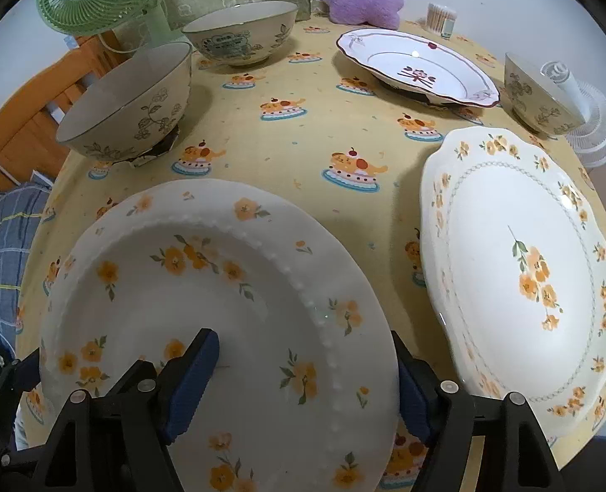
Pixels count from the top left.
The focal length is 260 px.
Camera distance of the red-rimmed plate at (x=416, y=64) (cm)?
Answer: About 22.8 cm from the camera.
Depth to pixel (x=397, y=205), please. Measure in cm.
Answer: Its depth is about 15.3 cm.
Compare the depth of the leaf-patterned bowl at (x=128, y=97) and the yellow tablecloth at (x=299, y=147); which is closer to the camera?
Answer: Pretty sure it's the leaf-patterned bowl.
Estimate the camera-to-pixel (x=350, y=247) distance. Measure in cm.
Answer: Pixel (x=350, y=247) sits about 14.2 cm away.
